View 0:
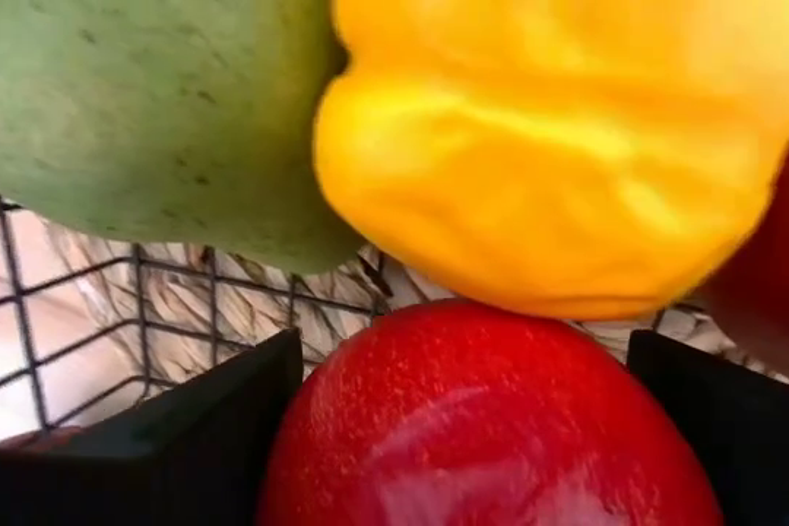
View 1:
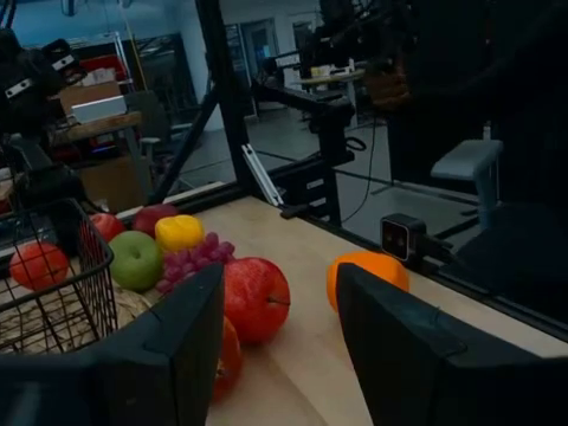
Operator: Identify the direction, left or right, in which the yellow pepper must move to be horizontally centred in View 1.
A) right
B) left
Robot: A
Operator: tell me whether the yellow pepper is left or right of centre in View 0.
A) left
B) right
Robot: B
